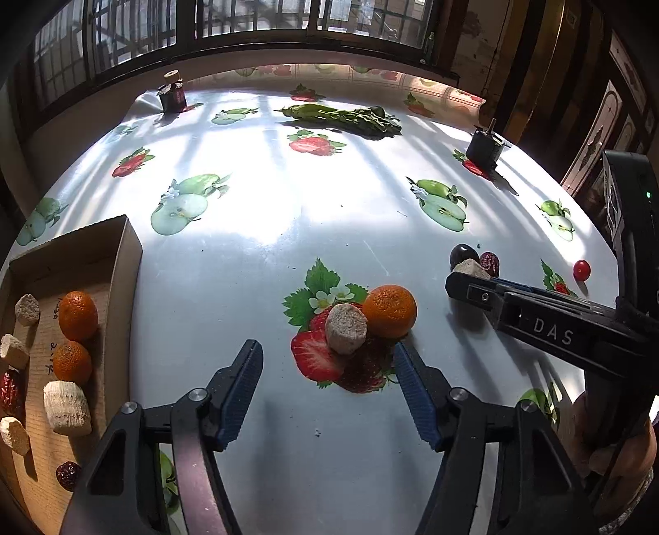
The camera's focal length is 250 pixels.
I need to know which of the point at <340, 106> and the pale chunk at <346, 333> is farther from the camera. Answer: point at <340, 106>
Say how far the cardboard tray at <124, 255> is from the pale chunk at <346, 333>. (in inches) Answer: 6.2
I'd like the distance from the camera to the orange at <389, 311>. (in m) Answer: 0.138
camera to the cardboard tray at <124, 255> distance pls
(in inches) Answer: 5.2
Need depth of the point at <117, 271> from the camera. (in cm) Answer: 12.0
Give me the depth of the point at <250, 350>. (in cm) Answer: 10.3
